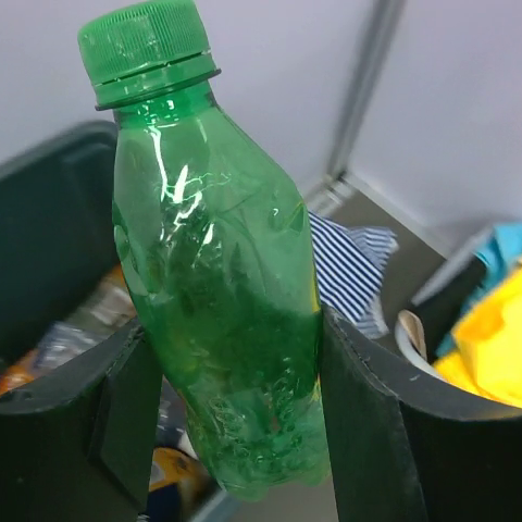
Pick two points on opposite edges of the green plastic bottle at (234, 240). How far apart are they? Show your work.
Physical span ≈ 5.1 cm
Endpoints: (123, 270), (309, 220)
Apparent span = √((309 - 123)² + (270 - 220)²) = 193 px
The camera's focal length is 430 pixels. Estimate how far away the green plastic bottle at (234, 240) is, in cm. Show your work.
Depth = focal length · physical span / apparent span = 430 · 5.1 / 193 = 11.4 cm
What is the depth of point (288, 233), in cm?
10.9
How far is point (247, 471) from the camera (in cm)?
14.3
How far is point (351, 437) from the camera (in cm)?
9.8
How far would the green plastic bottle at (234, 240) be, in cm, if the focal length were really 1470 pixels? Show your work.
Depth = focal length · physical span / apparent span = 1470 · 5.1 / 193 = 38.8 cm
